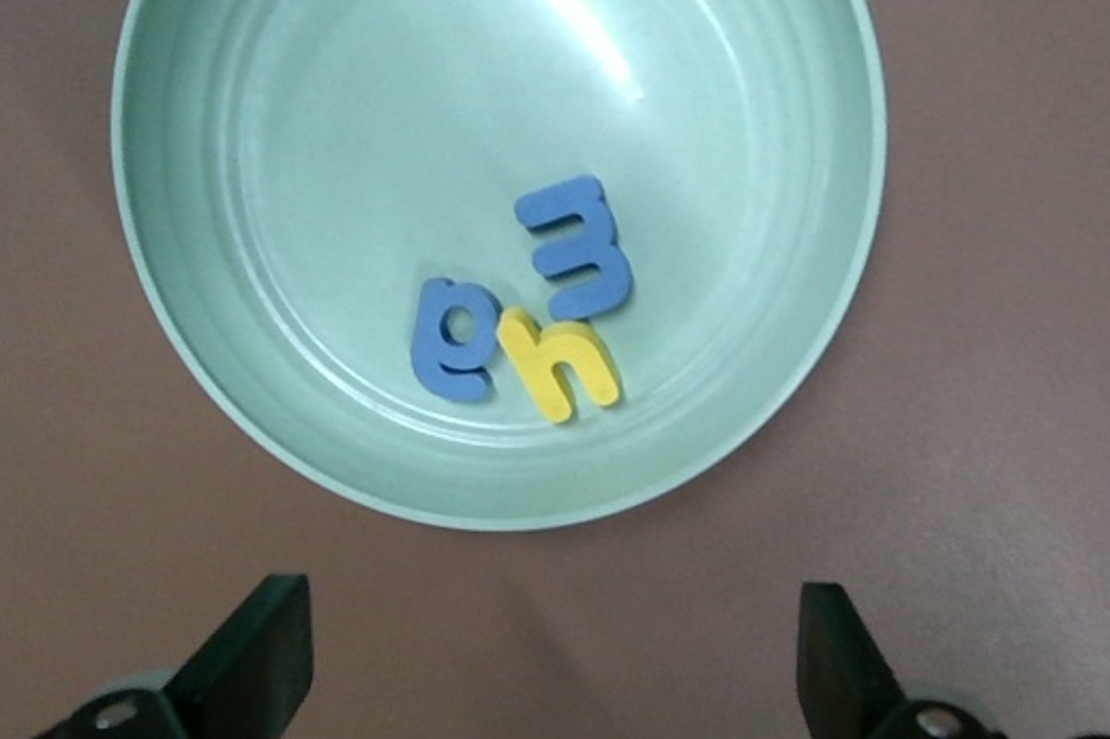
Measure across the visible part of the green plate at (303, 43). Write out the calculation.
Real span ~ 19.7 cm
Edges: (112, 158), (883, 158)
Span in pixels = 883 - 112 = 771 px
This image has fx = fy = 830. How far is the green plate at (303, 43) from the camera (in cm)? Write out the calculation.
Depth = focal length * real span / span in pixels = 830 * 19.7 / 771 = 21.2 cm
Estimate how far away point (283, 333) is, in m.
0.239
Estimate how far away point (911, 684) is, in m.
0.239
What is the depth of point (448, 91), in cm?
23.1
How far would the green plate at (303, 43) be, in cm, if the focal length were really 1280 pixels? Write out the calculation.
Depth = focal length * real span / span in pixels = 1280 * 19.7 / 771 = 32.7 cm
